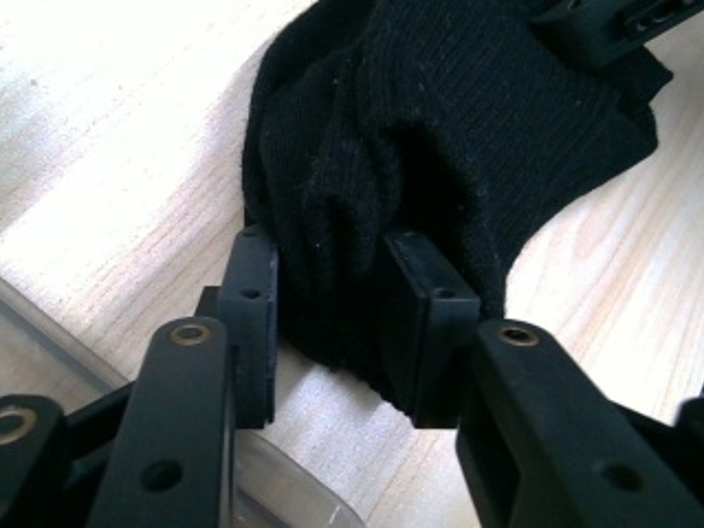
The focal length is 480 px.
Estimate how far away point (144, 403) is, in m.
0.058
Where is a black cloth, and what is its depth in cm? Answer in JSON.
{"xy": [430, 126], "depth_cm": 9.0}
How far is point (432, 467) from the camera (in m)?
0.117
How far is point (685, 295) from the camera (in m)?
0.162
